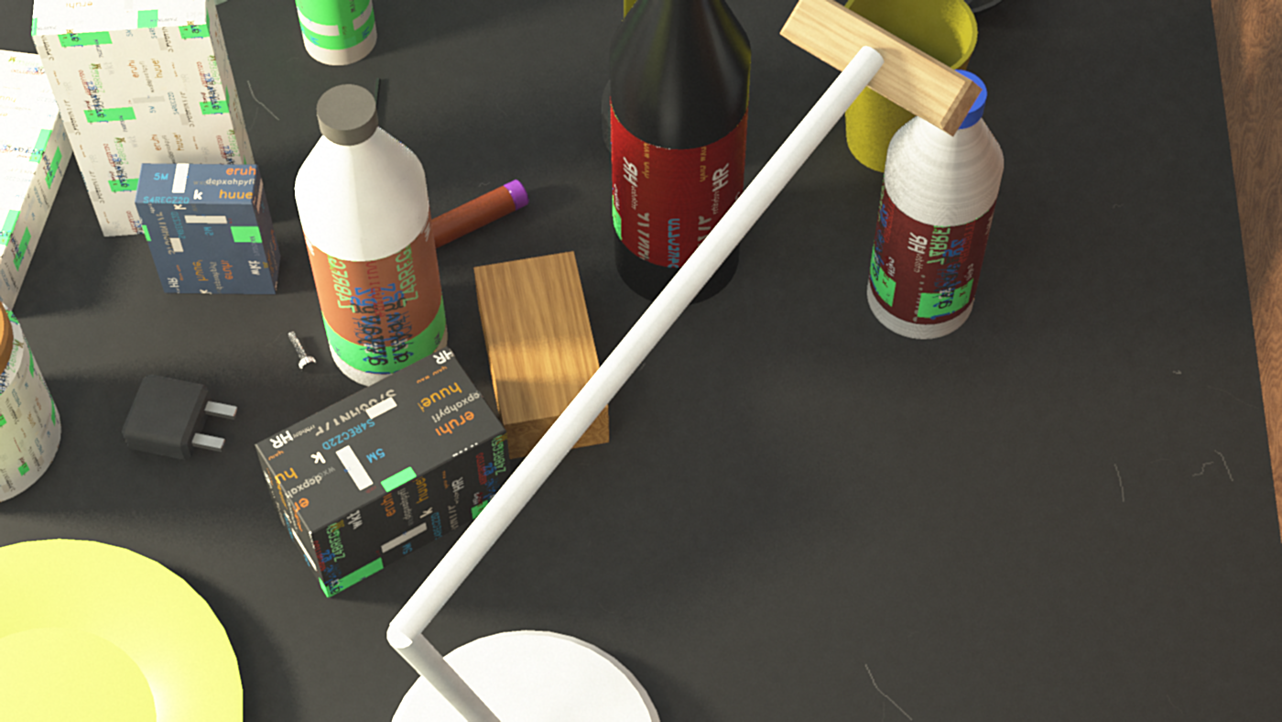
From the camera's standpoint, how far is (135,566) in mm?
1180

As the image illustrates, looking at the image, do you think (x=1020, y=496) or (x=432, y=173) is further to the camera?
(x=432, y=173)

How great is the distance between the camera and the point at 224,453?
123.7cm

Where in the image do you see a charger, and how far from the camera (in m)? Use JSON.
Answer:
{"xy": [172, 418], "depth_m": 1.225}

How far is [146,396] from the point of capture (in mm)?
1233

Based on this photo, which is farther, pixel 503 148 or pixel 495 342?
pixel 503 148

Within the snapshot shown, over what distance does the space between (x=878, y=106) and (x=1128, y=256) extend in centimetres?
18.0

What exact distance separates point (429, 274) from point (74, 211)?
0.270 m

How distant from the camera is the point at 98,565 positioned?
3.877 ft

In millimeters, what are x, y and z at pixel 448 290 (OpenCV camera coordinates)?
(-116, -42, 1297)

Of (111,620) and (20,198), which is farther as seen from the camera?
(20,198)

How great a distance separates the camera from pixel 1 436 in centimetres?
117.0

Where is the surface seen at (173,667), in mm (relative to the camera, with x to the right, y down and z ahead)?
(-250, 164, 1154)

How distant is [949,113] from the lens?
0.956 metres

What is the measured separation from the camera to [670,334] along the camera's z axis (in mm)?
1279

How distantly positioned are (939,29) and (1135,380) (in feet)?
0.799

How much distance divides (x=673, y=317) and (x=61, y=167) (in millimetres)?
566

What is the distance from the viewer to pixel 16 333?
3.823 feet
